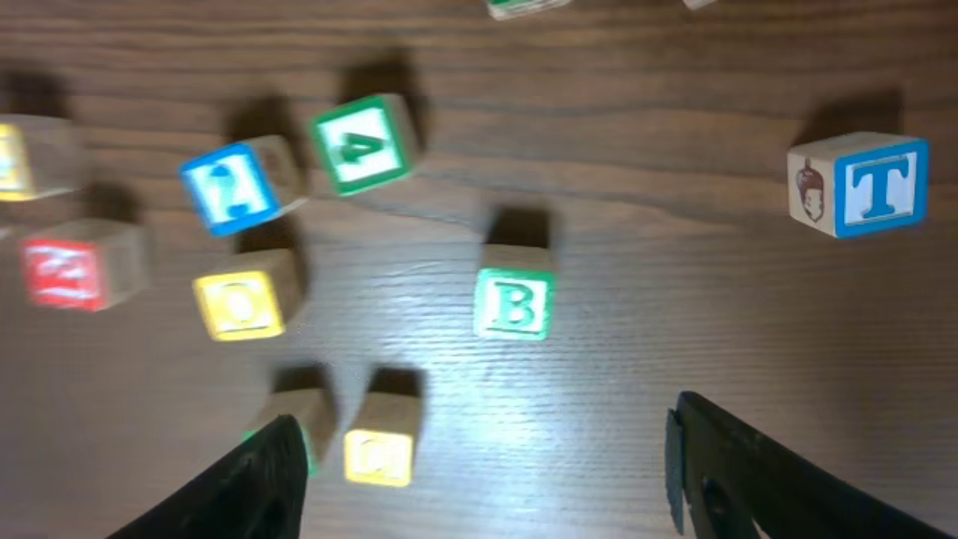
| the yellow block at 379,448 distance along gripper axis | 9.6 cm |
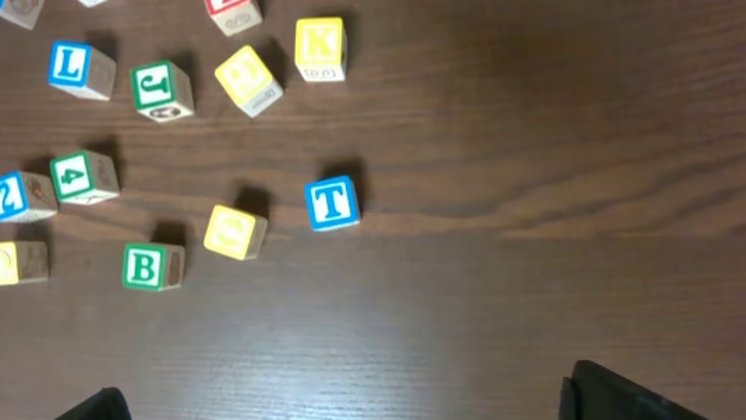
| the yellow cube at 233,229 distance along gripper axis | 20.4 cm |
